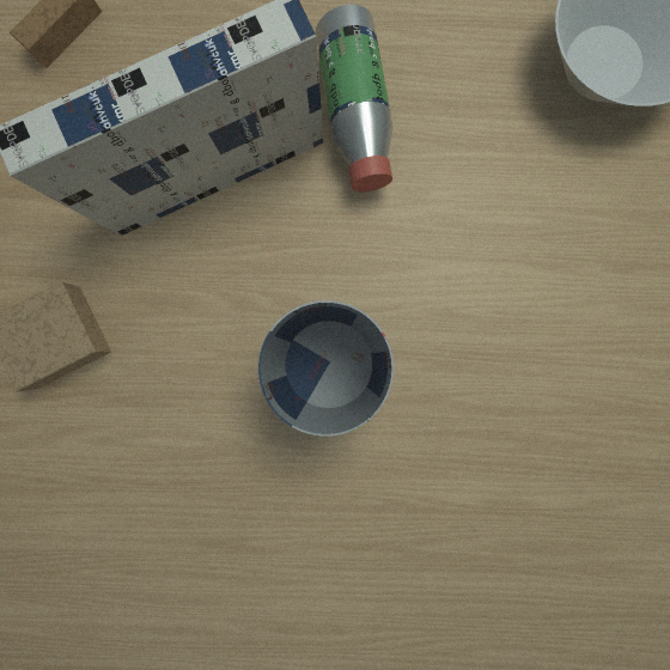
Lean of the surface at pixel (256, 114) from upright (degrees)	0
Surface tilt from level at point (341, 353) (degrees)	0
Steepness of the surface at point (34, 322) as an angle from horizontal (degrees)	0
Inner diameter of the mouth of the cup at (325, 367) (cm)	7.4
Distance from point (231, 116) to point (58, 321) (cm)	18.8
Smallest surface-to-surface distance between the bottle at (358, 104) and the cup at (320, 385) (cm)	9.3
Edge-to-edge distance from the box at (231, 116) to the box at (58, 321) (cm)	4.9
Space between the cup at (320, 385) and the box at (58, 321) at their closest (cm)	13.0
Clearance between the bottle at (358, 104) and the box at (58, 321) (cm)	21.6
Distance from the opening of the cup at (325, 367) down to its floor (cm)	8.1
